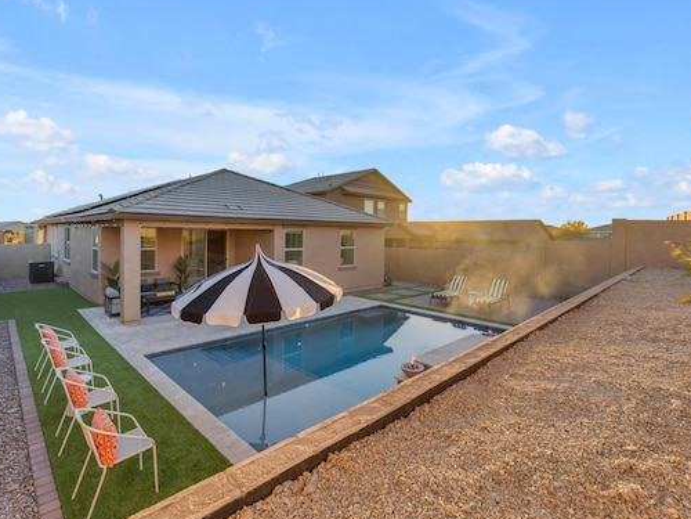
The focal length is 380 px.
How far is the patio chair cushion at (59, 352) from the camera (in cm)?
539.8
